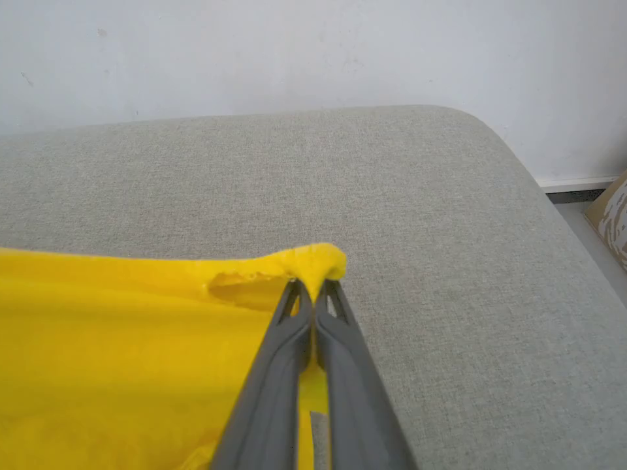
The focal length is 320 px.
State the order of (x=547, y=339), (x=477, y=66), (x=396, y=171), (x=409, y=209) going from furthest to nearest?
(x=477, y=66) > (x=396, y=171) > (x=409, y=209) > (x=547, y=339)

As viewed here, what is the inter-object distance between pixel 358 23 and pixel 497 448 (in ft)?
1.49

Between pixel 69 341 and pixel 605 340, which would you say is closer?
pixel 69 341

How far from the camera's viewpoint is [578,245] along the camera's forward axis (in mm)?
254

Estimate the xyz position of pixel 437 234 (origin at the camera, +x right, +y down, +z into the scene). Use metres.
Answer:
(0.096, 0.000, 0.249)

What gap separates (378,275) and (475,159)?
0.19 meters

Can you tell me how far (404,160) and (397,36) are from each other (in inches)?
8.92

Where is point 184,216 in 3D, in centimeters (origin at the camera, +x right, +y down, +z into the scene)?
(-10.1, -1.4, 25.1)

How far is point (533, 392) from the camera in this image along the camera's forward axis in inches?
7.20

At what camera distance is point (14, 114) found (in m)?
0.45

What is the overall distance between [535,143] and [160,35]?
0.65 m

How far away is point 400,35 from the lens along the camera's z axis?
0.42 metres

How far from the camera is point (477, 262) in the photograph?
235mm

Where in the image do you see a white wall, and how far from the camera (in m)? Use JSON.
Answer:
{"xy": [290, 53], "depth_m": 0.427}

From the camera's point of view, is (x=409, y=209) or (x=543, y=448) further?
(x=409, y=209)

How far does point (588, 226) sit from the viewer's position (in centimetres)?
69.2

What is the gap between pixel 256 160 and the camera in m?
0.30

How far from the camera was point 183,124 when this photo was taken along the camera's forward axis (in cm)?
34.0
